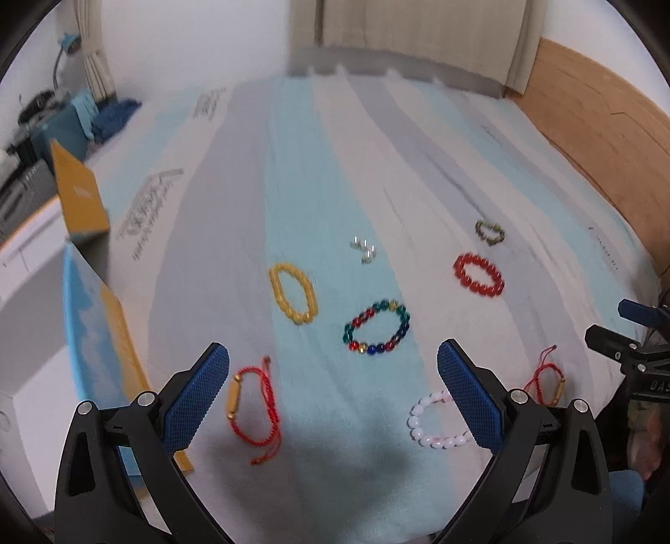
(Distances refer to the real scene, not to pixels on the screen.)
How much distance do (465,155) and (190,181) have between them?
64.1 cm

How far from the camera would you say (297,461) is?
0.580 ft

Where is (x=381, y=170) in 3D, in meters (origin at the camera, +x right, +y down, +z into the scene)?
(0.092, -0.197, 0.452)

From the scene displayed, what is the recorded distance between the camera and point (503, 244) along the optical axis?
347 mm

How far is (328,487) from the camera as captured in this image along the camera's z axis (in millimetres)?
165

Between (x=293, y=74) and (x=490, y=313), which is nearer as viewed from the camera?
(x=490, y=313)

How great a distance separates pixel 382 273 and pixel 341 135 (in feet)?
1.335

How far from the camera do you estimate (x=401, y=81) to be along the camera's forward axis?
876 mm

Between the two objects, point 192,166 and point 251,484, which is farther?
point 192,166

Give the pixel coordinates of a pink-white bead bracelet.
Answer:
(433, 424)

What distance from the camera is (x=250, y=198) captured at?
37.5cm

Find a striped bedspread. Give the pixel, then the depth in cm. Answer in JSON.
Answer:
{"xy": [292, 167], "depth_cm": 44.1}

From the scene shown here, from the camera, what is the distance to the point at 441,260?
1.046ft

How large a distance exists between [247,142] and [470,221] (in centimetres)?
49.0

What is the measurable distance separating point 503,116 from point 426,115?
1.775 feet

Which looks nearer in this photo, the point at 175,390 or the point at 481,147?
the point at 175,390

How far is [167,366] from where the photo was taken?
21.2 centimetres

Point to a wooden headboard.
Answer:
[606, 138]

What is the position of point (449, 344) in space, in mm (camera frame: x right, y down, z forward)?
(51, 31, 102)

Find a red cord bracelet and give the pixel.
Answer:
[251, 404]

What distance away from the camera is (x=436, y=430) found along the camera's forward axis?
7.78 inches
